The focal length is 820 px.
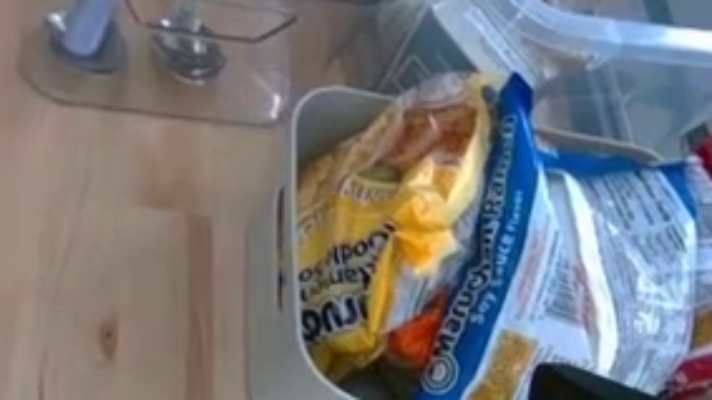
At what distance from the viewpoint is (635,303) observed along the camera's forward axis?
328mm

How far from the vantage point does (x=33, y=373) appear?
32.2 centimetres

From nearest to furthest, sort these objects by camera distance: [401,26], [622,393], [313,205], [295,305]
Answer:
[622,393] → [295,305] → [313,205] → [401,26]

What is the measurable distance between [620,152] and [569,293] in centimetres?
10.1

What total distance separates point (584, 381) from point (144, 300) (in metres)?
0.285

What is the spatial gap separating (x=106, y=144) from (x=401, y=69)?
0.513ft

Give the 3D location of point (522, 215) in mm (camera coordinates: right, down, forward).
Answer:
(58, 6, 313)

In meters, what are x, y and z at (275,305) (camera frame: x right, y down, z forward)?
(-0.033, 0.043, 0.333)

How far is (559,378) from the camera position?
107 mm

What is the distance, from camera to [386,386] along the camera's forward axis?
13.03 inches

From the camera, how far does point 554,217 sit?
0.320 m

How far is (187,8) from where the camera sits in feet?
1.485

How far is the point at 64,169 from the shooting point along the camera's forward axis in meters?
0.375

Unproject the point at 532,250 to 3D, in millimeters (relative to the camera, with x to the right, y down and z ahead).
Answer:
(61, 19, 311)

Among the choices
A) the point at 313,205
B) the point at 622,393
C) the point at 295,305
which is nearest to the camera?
the point at 622,393

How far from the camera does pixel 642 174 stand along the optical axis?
0.371 m

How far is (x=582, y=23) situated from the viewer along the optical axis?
331mm

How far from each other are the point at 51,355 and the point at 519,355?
187 millimetres

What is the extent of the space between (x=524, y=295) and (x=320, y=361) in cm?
7.9

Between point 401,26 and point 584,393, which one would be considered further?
point 401,26

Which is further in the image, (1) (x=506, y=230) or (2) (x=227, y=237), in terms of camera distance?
(2) (x=227, y=237)

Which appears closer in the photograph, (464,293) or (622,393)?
(622,393)

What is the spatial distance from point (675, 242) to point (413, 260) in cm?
11.8
